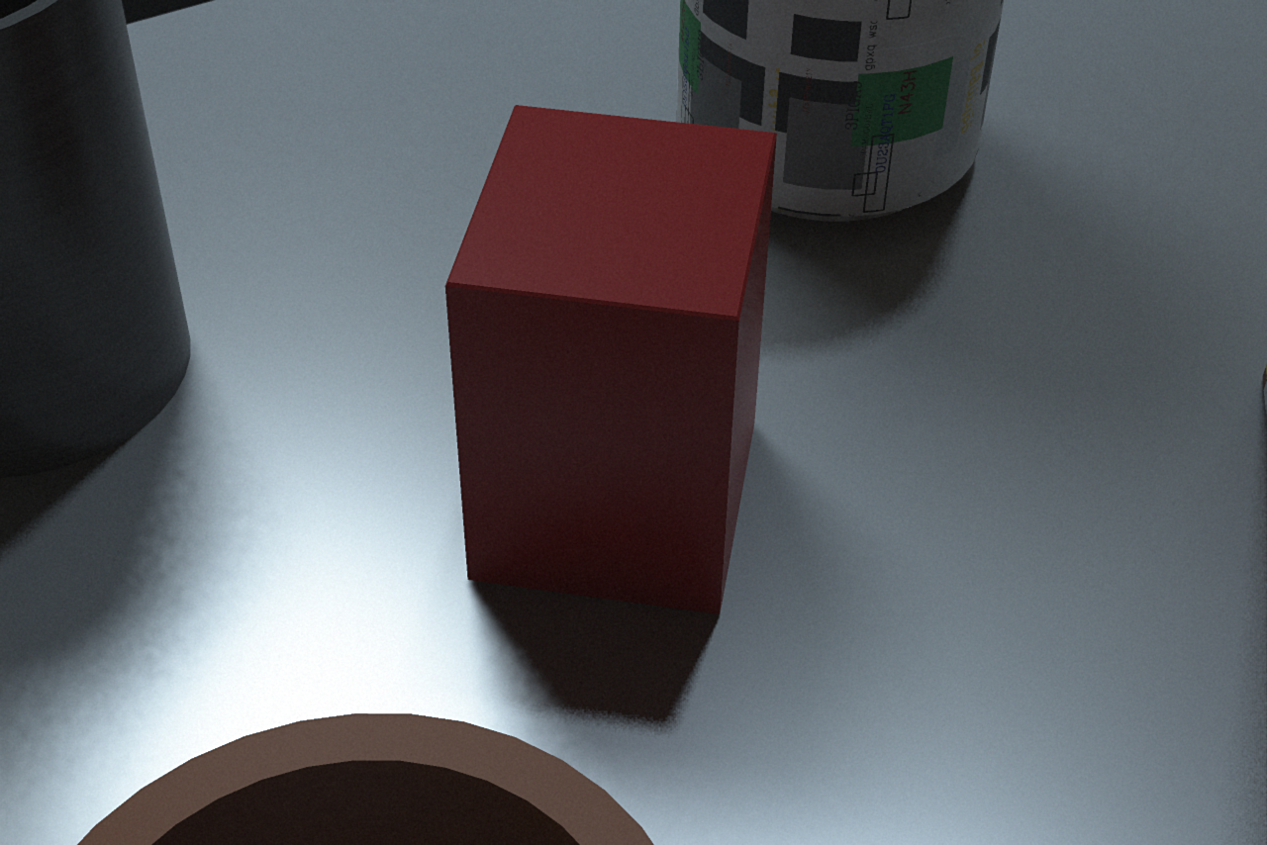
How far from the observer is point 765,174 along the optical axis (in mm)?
327

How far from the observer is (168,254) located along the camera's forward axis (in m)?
0.381

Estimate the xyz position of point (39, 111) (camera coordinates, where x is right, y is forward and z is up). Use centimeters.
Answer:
(-10.4, 32.6, 5.5)

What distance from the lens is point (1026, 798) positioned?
1.054 feet

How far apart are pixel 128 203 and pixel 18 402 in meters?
0.045

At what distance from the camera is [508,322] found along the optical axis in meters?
0.308

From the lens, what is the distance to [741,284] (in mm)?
305

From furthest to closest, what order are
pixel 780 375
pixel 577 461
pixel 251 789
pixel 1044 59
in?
pixel 1044 59
pixel 780 375
pixel 577 461
pixel 251 789

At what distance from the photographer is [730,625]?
1.143ft

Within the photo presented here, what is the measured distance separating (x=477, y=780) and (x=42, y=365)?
14.4 cm

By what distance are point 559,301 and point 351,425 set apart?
0.320ft

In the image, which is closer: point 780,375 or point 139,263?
point 139,263

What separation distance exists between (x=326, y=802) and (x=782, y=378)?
16.1cm

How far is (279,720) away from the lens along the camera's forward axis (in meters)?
0.331

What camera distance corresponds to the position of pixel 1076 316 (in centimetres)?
41.4

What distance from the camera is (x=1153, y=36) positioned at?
498mm

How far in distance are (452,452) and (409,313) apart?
4.6 centimetres

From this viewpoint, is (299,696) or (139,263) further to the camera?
(139,263)

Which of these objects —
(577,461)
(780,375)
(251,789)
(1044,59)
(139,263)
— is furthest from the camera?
(1044,59)

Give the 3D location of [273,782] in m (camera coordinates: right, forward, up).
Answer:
(-0.051, 0.266, -0.051)

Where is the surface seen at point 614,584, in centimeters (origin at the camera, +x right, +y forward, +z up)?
(-0.4, 34.9, -3.0)

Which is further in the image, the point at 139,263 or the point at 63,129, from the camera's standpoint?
the point at 139,263

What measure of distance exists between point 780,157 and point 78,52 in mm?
161
